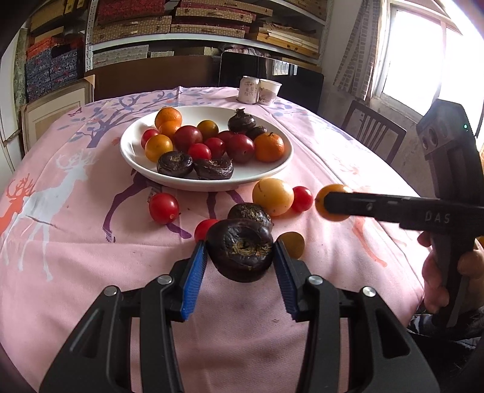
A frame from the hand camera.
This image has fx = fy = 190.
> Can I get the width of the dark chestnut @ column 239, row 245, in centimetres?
Just about 4 centimetres.
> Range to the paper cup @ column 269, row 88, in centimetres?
52 centimetres from the camera.
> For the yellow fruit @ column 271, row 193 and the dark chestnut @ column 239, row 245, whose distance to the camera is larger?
The yellow fruit is further.
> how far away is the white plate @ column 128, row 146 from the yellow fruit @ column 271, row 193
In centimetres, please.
Approximately 20 centimetres.
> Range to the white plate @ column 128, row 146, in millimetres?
216 millimetres or so.
